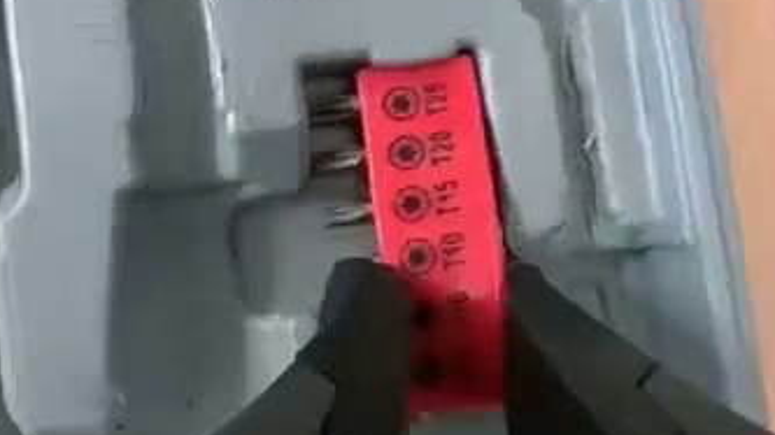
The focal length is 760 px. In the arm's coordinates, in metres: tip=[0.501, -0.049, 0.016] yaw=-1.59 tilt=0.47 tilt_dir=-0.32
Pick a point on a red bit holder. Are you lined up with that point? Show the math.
Red bit holder: at (429, 208)
Spot straight below the gripper: (430, 294)
Gap right in the image: about -0.004 m
Gap up in the image: about 0.012 m
Image right, in the arm's axes = (cos(yaw), sin(yaw)) = (cos(-1.59), sin(-1.59)) = (-0.019, -1.000)
Image up, in the arm's axes = (-sin(yaw), cos(yaw)) = (1.000, -0.019)
Move = gap right * image right + gap up * image up = -0.004 * (-0.019, -1.000) + 0.012 * (1.000, -0.019) = (0.012, 0.004) m
New position = tip + move = (0.501, -0.049) + (0.012, 0.004) = (0.513, -0.045) m
Distance to move = sqrt(0.012^2 + 0.004^2) = 0.013 m
Lined up (within 0.02 m)? 0.013 < 0.02, so yes
